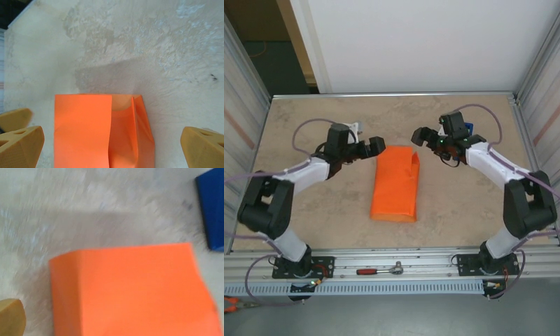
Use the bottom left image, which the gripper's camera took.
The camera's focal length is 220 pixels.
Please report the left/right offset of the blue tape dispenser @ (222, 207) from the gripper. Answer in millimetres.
right: 165 millimetres
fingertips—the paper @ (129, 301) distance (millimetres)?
62 millimetres
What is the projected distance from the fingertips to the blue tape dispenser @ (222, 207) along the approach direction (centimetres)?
28.5 centimetres
